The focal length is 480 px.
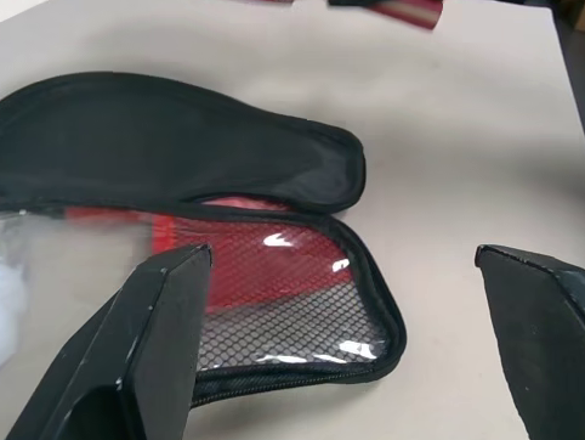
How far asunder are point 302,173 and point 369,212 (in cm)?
5.1

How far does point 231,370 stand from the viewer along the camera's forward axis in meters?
0.19

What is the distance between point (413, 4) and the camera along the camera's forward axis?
1.048 feet

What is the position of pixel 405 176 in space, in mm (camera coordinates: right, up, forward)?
(80, 31, 335)

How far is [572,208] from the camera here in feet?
1.05

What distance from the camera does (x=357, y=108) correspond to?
15.68 inches

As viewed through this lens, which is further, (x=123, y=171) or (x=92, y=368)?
(x=123, y=171)

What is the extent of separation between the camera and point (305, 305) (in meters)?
0.23

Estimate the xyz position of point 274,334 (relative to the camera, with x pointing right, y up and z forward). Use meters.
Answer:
(-0.008, -0.052, 0.220)

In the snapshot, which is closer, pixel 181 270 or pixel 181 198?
pixel 181 270

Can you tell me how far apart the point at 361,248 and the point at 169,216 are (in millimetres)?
106

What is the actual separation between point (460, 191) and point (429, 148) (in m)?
0.05

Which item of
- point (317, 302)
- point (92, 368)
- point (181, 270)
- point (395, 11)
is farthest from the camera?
point (395, 11)

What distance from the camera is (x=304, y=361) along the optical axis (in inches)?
8.25

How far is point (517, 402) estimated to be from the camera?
0.08 m

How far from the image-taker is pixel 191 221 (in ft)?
0.86

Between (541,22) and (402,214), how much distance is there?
449 millimetres

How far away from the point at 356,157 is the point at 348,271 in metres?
0.10

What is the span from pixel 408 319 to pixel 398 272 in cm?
3.3

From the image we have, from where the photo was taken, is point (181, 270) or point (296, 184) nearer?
point (181, 270)

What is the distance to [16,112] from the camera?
34.4 cm

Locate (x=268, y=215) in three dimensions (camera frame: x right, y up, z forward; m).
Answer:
(-0.013, 0.003, 0.272)

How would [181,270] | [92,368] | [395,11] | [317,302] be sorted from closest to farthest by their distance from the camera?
[92,368]
[181,270]
[317,302]
[395,11]
